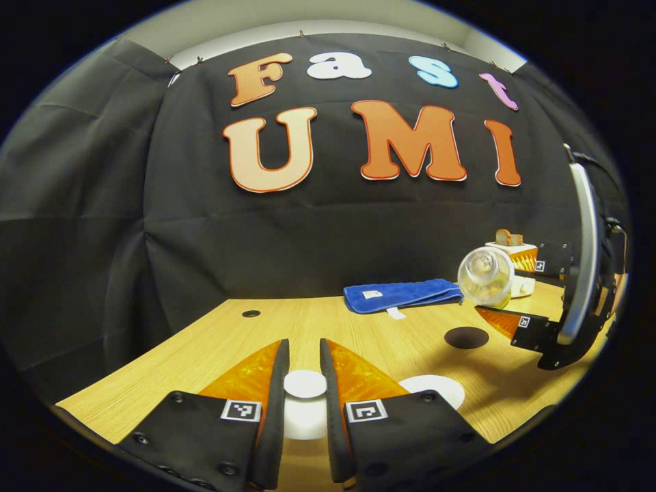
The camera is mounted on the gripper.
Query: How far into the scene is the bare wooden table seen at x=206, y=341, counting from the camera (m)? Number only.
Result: 0.401
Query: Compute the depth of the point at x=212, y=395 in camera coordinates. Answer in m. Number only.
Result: 0.066
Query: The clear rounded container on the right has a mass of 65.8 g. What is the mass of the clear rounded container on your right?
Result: The clear rounded container has a mass of 65.8 g.
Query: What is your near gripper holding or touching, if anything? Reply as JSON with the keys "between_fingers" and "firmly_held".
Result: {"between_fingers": "white object with a round top", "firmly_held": "unclear"}
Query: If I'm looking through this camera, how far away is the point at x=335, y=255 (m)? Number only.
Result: 0.688
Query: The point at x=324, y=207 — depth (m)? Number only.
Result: 0.656
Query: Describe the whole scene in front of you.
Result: You are facing a light wooden table with a black fabric backdrop behind it, decorated with colorful letters. A folded blue cloth lies toward the back of the table, and your gripper's orange and black fingers are in the foreground. On the right, another gripper with orange fingers is next to a clear, rounded container.
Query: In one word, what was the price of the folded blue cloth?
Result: Unknown
